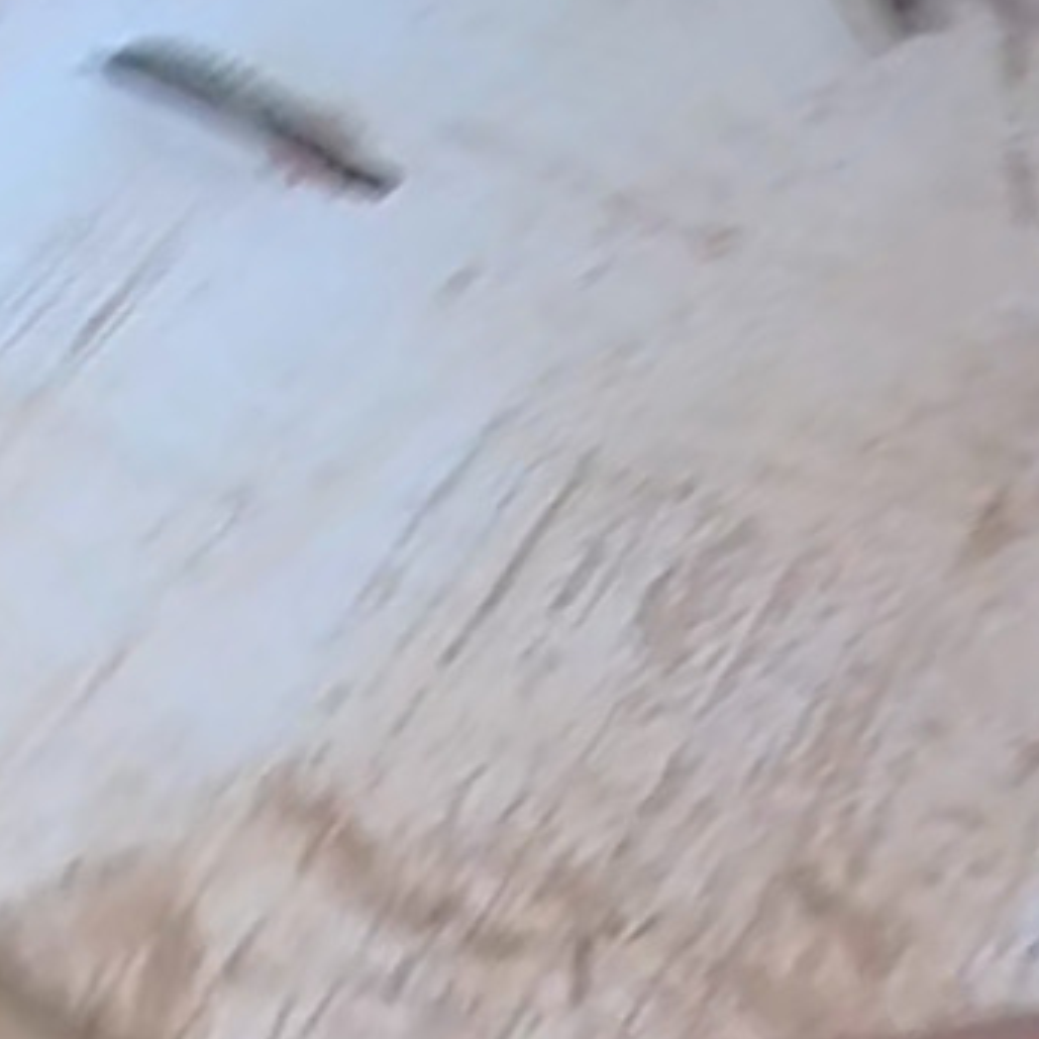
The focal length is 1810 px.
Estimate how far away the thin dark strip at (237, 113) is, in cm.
81.8
